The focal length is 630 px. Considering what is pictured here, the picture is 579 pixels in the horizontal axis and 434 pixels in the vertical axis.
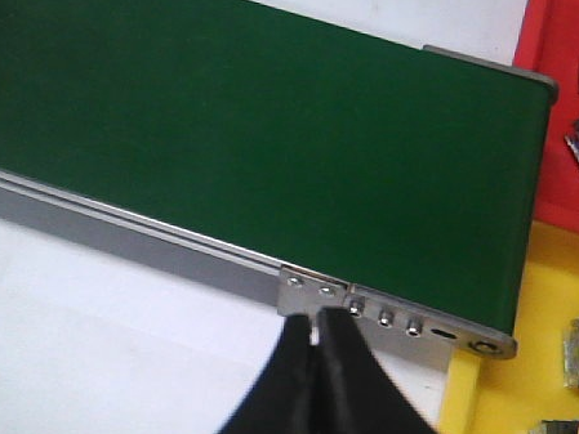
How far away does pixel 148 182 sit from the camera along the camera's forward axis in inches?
12.36

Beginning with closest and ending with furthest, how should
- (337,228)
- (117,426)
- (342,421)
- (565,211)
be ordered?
(342,421) → (337,228) → (117,426) → (565,211)

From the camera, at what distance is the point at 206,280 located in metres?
0.367

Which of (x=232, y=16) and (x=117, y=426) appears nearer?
(x=117, y=426)

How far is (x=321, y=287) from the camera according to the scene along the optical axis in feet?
0.988

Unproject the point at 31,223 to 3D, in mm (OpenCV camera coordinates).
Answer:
(-150, 3, 380)

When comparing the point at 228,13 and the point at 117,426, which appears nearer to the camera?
the point at 117,426

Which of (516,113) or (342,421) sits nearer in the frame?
(342,421)

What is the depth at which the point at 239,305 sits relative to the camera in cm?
36.1

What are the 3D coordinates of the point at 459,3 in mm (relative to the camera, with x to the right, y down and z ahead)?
(127, -160, 466)

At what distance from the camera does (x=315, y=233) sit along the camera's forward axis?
1.001ft

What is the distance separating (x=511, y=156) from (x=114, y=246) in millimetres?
228

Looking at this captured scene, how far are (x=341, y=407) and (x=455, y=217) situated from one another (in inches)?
9.55

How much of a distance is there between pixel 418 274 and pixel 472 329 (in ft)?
0.111

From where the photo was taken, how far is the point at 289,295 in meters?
0.323

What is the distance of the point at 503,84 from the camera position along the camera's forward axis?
34.7 cm

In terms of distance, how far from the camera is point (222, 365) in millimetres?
347

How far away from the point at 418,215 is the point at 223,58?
5.43 inches

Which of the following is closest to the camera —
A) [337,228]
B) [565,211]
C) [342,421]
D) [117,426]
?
[342,421]

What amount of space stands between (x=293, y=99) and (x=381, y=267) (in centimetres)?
10.4

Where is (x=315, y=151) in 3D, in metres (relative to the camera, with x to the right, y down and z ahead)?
(0.013, -0.034, 0.325)

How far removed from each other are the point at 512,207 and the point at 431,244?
0.155ft

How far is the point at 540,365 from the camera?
1.144 ft
